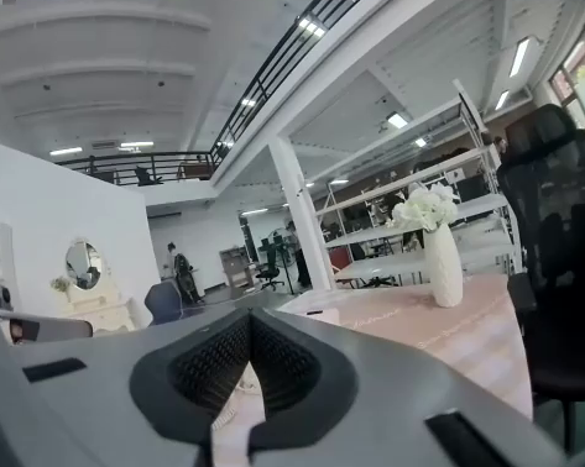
What's nearer the camera in this picture, the white dresser at (97, 309) or the point at (197, 200)? The white dresser at (97, 309).
What's nearer the camera in this picture, the point at (207, 164) or the point at (177, 124)? The point at (207, 164).
What's nearer the camera in this picture, the point at (390, 242) or the point at (288, 48)? The point at (288, 48).
Tell me the distance between the white dresser at (97, 309) and the point at (177, 124). [metres] ~6.94 metres.
what is distance of the point at (384, 90) to the camera
[metres] ~2.26 metres.
What's the range from the camera to the point at (285, 100)? [metres] ~2.05 metres.
